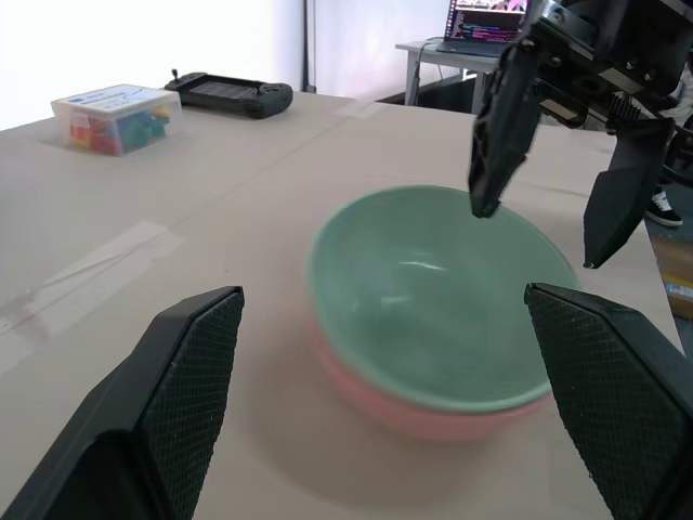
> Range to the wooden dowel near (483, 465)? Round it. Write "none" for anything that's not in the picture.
none
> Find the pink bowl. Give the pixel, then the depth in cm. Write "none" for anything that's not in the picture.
(433, 417), 18 centimetres
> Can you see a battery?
Nope
